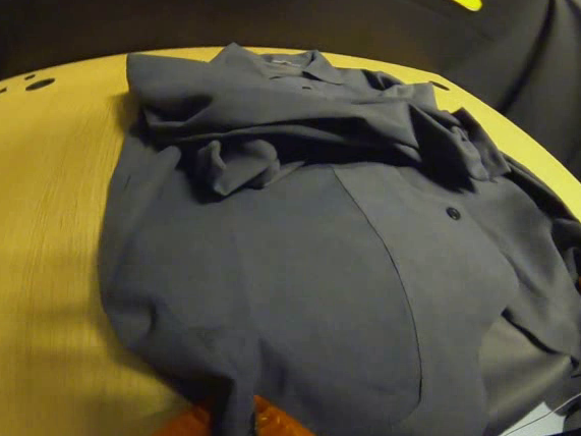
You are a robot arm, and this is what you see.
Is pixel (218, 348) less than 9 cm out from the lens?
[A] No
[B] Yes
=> [A] No
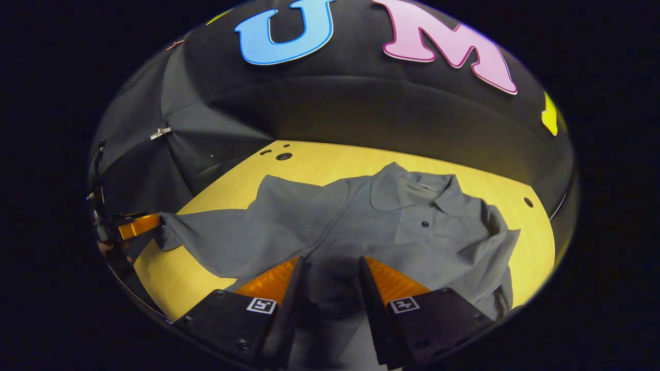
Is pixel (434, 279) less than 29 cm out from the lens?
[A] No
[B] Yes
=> [B] Yes
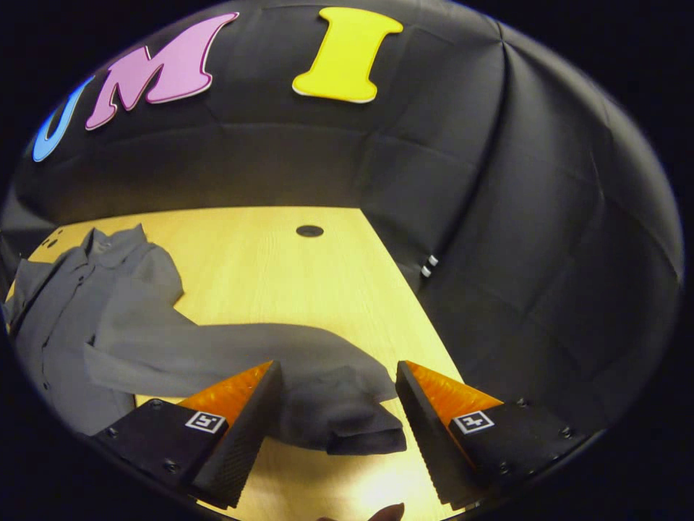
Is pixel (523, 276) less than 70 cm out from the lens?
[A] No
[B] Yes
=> [B] Yes
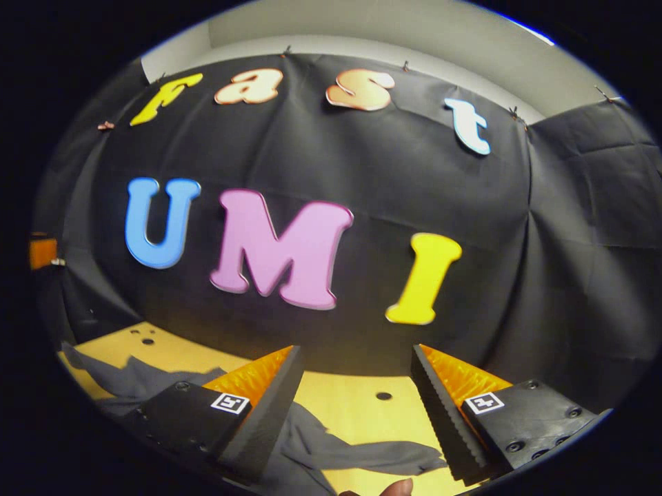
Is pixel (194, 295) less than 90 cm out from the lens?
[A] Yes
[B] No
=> [A] Yes
